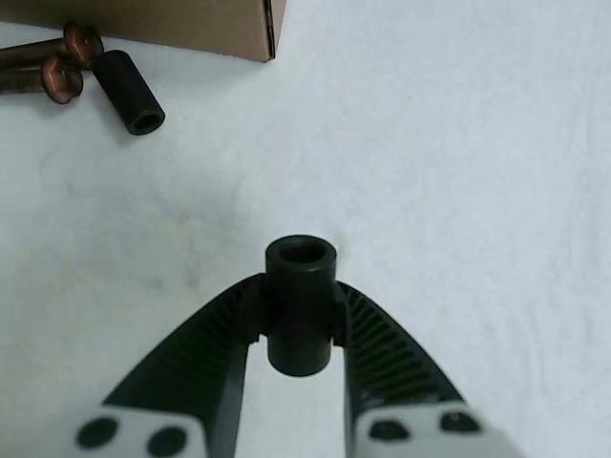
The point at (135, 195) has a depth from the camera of 0.20 m.
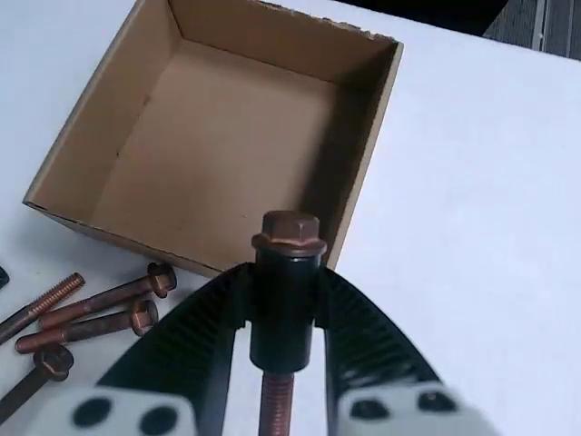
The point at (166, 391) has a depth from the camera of 0.08 m.
